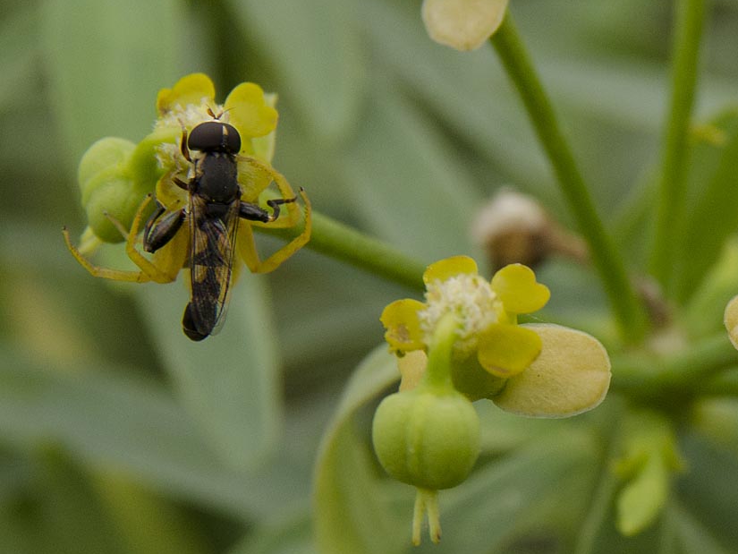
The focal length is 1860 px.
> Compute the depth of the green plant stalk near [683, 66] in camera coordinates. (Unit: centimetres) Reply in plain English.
From the lens, the green plant stalk near [683, 66] is about 10.2cm away.
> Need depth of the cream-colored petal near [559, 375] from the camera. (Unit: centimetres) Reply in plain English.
From the lens, the cream-colored petal near [559, 375] is about 8.1cm away.
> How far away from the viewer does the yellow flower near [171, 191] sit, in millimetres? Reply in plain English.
Relative to the camera, the yellow flower near [171, 191] sits at a depth of 85mm.
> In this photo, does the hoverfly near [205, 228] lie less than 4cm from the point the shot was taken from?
nope
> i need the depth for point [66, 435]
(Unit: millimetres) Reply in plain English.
The estimated depth of point [66, 435] from the camera is 134mm.
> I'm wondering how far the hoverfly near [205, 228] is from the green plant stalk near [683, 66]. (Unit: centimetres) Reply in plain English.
The Euclidean distance from the green plant stalk near [683, 66] to the hoverfly near [205, 228] measures 3.0cm.
